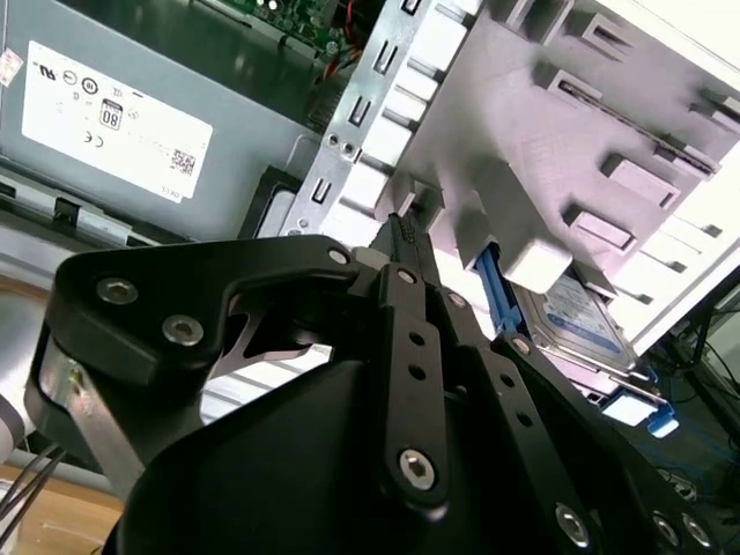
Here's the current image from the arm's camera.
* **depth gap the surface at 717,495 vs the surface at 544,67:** 1552 mm.
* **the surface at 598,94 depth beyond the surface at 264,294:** 206 mm.
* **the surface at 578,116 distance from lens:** 334 mm.
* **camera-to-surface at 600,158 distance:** 349 mm.
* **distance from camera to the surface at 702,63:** 312 mm.
